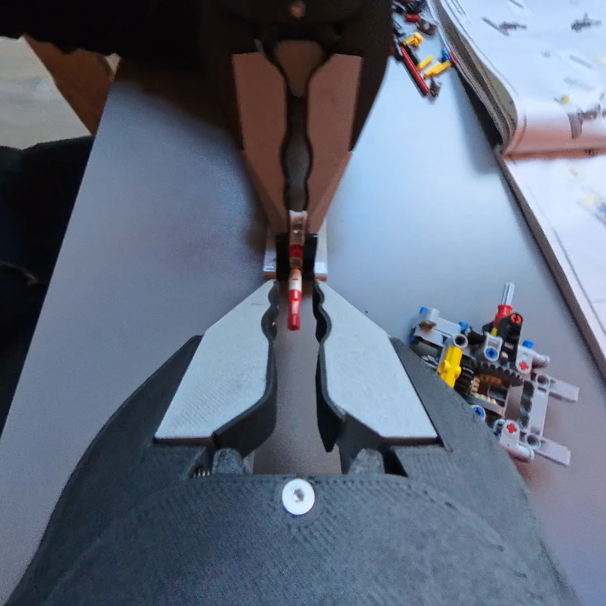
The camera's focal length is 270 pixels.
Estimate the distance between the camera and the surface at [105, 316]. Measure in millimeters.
169 millimetres

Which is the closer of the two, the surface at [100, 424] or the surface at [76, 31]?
the surface at [100, 424]

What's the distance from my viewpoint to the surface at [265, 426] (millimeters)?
72 millimetres

